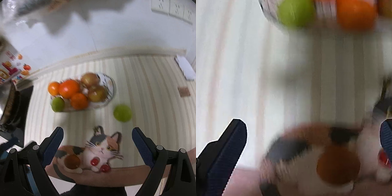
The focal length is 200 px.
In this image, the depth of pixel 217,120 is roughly 292 mm.
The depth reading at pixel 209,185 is 69 mm.
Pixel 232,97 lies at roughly 295 mm from the camera.
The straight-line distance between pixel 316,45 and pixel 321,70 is 40 mm.
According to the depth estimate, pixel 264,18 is 308 mm from the camera.
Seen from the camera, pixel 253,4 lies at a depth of 313 mm.
